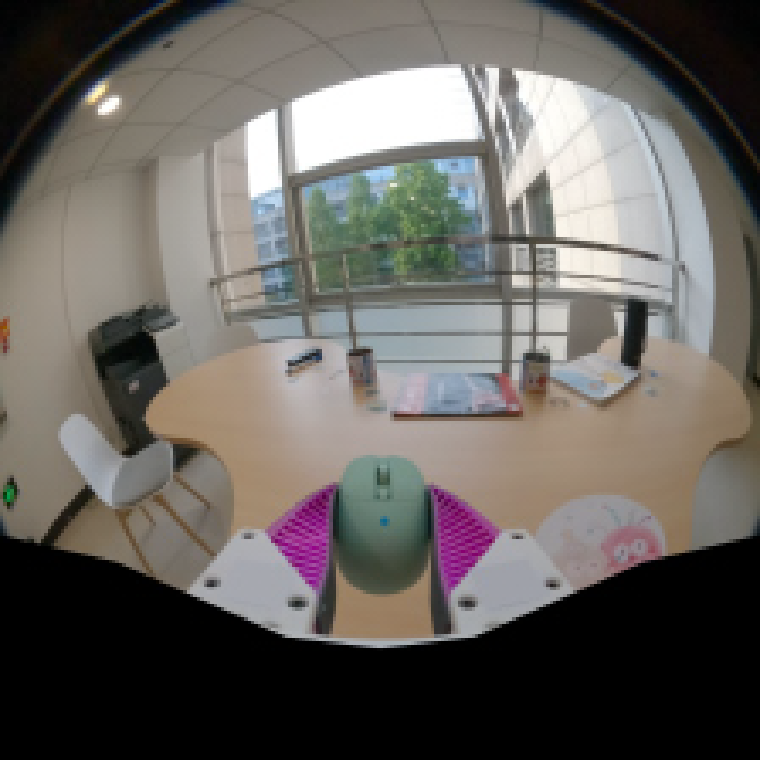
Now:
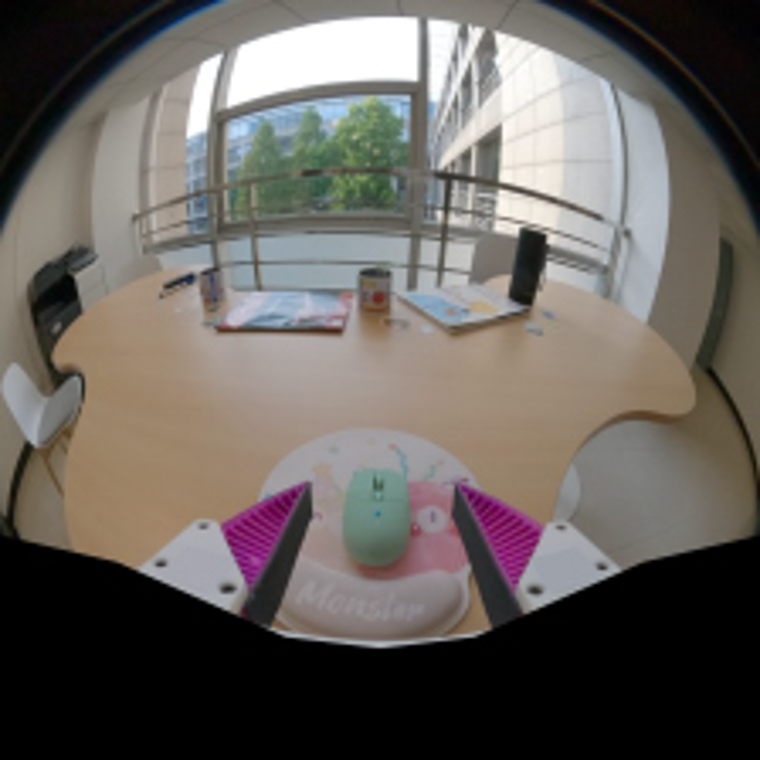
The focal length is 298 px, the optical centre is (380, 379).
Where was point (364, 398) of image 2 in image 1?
[570, 473]
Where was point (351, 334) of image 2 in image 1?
[528, 415]
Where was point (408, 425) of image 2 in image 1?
[607, 489]
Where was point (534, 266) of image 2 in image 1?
[639, 332]
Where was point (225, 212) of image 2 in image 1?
[314, 283]
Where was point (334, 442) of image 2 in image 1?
[566, 512]
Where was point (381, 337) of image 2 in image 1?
[553, 416]
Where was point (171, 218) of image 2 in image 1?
[248, 287]
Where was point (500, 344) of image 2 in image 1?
[635, 410]
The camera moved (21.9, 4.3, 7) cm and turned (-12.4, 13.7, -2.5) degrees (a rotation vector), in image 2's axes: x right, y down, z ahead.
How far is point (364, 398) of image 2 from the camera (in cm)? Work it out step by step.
Match in image 1: (570, 473)
Lens distortion: too large to triangulate
Depth ≈ 40.5 cm
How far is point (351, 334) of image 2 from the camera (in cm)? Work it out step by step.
Match in image 1: (528, 415)
Lens distortion: too large to triangulate
Depth ≈ 54.9 cm
